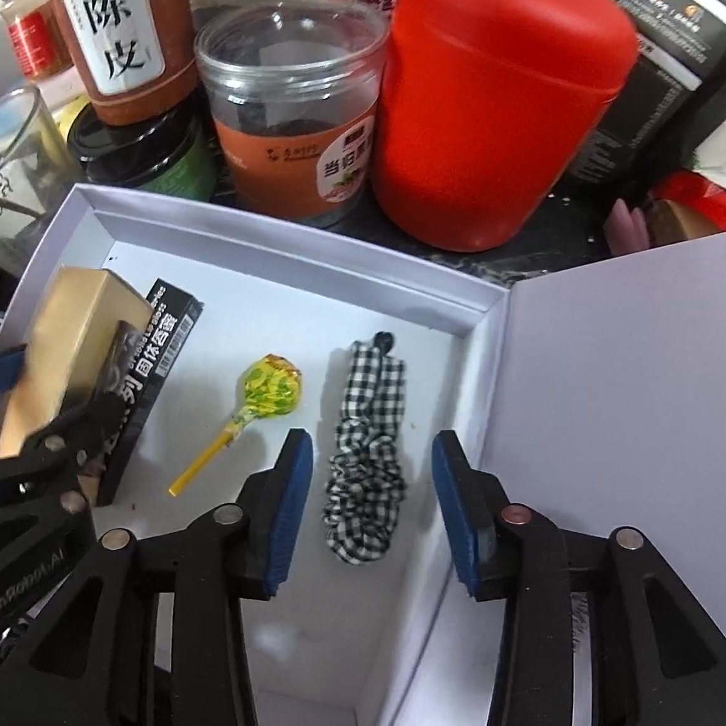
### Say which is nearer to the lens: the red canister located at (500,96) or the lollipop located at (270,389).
the red canister

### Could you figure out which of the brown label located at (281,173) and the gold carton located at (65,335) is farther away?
the brown label

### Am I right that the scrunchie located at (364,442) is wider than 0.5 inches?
yes

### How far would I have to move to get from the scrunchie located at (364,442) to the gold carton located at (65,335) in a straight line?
5.3 inches

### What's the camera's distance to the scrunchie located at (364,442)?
6.2 inches

